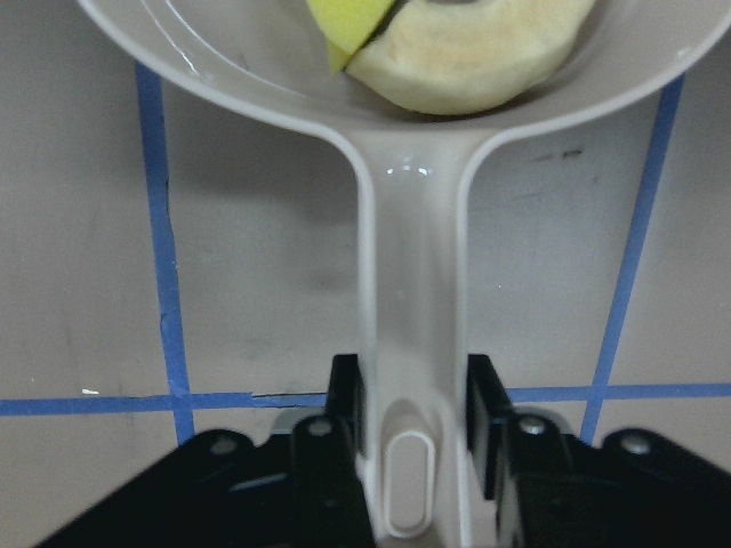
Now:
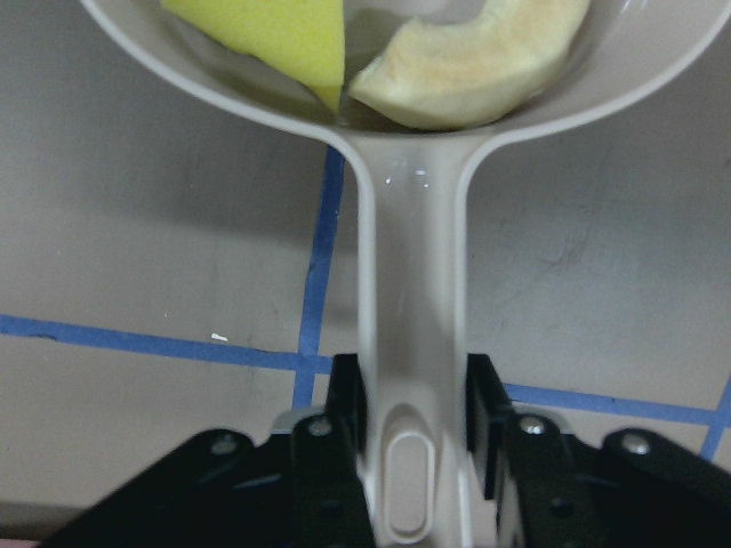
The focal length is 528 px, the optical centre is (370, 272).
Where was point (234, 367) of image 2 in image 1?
[112, 415]
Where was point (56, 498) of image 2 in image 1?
out of view
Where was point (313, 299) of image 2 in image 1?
[172, 345]
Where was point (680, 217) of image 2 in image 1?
[527, 212]
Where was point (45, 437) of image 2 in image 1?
out of view
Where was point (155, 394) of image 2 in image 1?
[44, 449]
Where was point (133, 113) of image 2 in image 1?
out of view
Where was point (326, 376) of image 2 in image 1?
[202, 410]
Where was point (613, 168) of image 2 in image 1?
hidden
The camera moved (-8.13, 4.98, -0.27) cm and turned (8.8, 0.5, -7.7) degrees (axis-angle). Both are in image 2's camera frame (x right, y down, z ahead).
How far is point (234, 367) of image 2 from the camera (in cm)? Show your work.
Match in image 1: (112, 415)
Lens distortion: small
Without the rotation = (112, 415) rotated by (-8.8, -0.5, 7.7) degrees = (70, 468)
Parallax in x = 70 − 234 = -164 px
Pixels from centre = 70 − 370 = -300 px
Depth = (focal length × move right − pixels from centre × move ahead) ÷ parallax = (528 × (-8.13) − (-300) × (-0.27)) ÷ (-164) = (-4292.64 − 81) ÷ (-164) = -4373.64 ÷ (-164) = 26.7 cm
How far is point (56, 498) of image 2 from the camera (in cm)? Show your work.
Match in image 1: out of view, so can't triangulate
Depth by eye ≈ 26.6 cm
